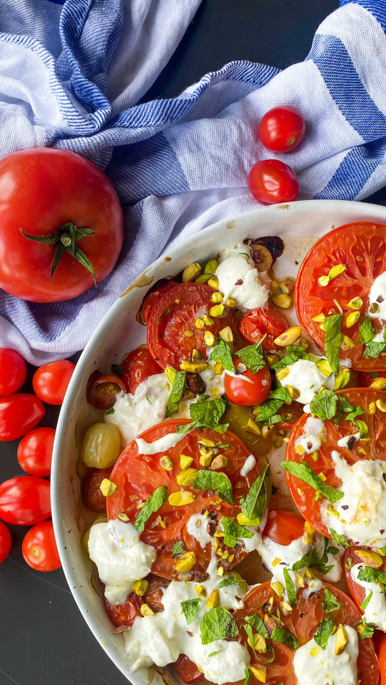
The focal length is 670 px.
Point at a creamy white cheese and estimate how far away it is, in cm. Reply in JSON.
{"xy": [119, 557], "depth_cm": 35.1}
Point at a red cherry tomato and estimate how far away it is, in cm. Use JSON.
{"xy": [41, 547], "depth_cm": 40.5}
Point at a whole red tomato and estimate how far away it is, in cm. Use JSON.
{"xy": [273, 182], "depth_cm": 37.7}
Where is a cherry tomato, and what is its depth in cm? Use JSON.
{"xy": [247, 386], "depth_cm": 36.1}
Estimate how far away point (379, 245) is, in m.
0.36
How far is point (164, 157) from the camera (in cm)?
39.7
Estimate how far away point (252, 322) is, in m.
0.38
